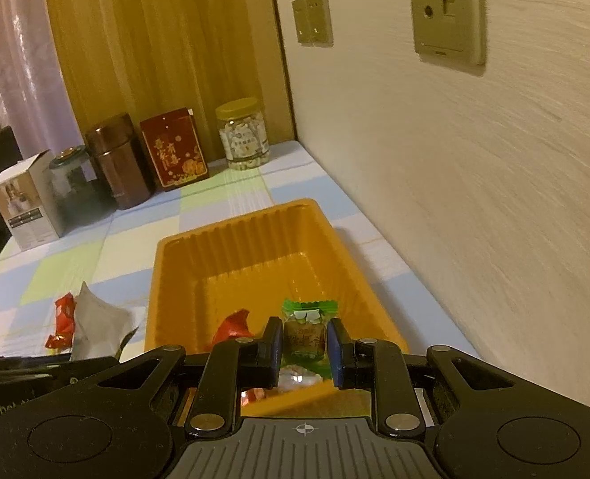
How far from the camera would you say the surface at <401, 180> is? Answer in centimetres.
Its depth is about 36.4cm.

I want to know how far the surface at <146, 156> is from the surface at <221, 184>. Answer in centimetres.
I get 19.7cm.

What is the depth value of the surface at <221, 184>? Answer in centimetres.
Its depth is about 67.5cm.

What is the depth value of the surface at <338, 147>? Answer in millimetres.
Approximately 549mm.

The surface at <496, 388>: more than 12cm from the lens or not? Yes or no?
no

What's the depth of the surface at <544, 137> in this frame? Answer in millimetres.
154mm, roughly.

